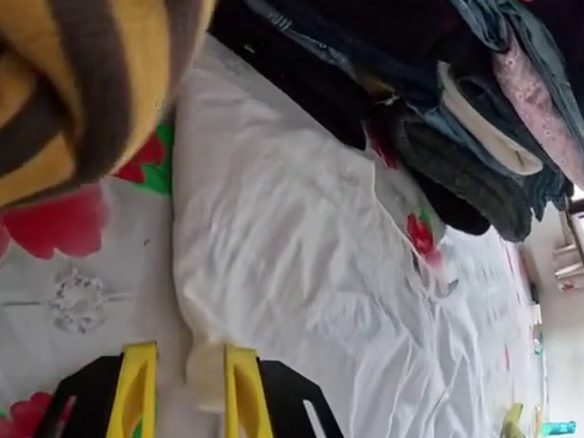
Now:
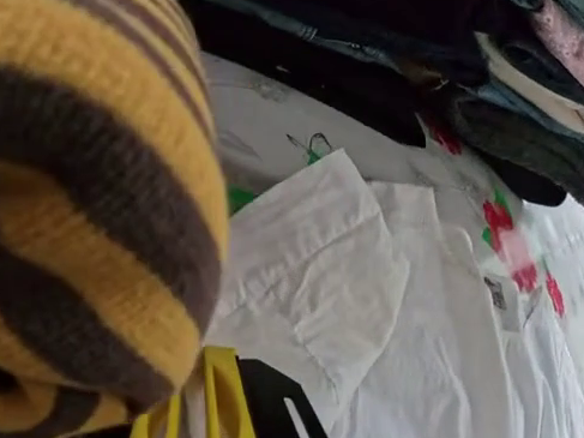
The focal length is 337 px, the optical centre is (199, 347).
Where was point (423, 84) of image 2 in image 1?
[376, 96]
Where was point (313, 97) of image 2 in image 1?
[271, 81]
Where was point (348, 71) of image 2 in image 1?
[309, 66]
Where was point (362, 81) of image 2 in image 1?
[320, 78]
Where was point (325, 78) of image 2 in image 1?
[287, 67]
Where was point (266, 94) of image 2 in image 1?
[229, 66]
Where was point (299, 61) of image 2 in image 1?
[267, 46]
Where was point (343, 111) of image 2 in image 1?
[296, 100]
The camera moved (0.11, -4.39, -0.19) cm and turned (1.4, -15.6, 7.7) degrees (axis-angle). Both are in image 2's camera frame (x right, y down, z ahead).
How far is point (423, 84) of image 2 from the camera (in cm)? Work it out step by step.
Same point in image 1: (376, 96)
Lens distortion: too large to triangulate
Estimated depth ≈ 28.3 cm
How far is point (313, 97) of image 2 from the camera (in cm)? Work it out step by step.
Same point in image 1: (271, 81)
Lens distortion: too large to triangulate
Estimated depth ≈ 30.1 cm
